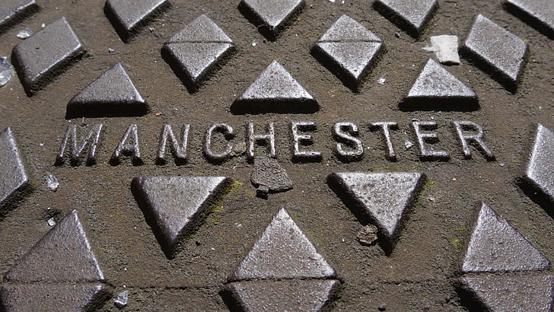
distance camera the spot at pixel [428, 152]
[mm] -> Around 302 millimetres.
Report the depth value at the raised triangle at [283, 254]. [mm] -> About 275 millimetres.
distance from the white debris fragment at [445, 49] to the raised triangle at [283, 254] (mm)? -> roughly 133 millimetres
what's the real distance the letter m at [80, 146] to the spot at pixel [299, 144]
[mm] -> approx 94 millimetres
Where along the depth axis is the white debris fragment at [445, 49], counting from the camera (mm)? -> The white debris fragment at [445, 49] sits about 336 millimetres away.
